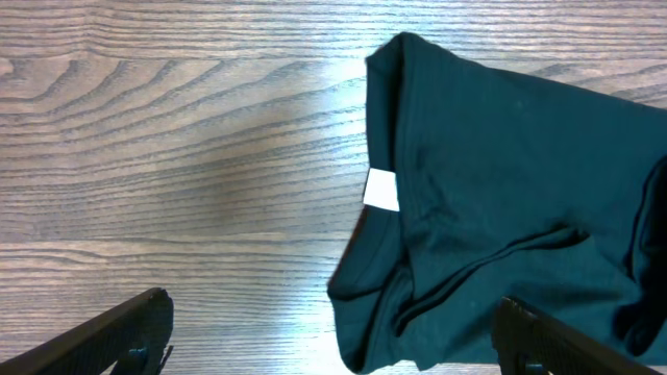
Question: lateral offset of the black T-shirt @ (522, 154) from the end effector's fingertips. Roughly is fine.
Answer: Around 5 inches right.

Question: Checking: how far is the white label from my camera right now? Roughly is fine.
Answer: Roughly 10 inches.

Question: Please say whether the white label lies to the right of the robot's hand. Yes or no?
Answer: Yes

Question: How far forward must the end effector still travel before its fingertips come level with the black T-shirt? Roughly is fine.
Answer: About 6 inches, forward only.

